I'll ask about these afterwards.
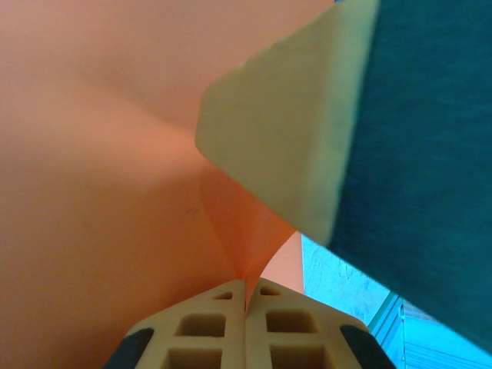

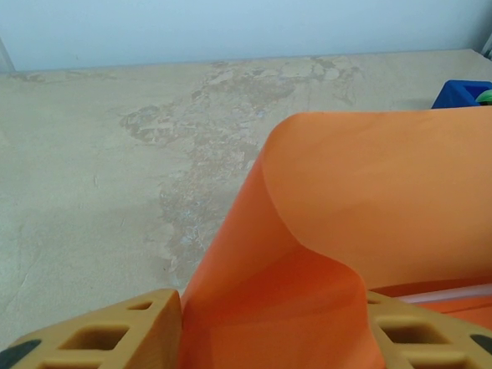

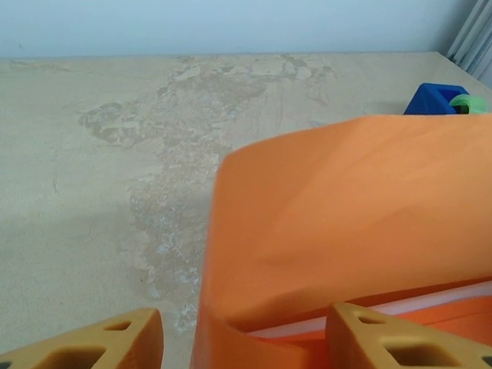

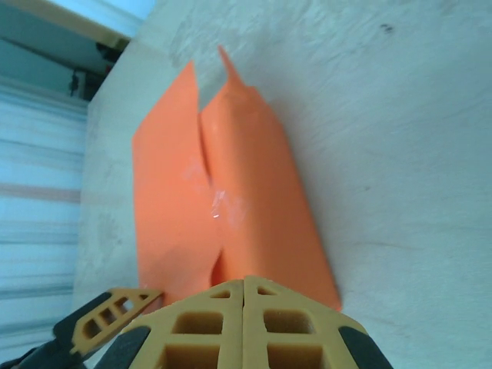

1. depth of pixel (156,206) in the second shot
0.316 m.
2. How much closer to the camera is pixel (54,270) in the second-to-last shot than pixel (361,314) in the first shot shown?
0.154 m.
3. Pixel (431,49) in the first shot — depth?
0.034 m.
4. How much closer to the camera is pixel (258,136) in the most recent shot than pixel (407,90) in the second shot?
0.295 m.
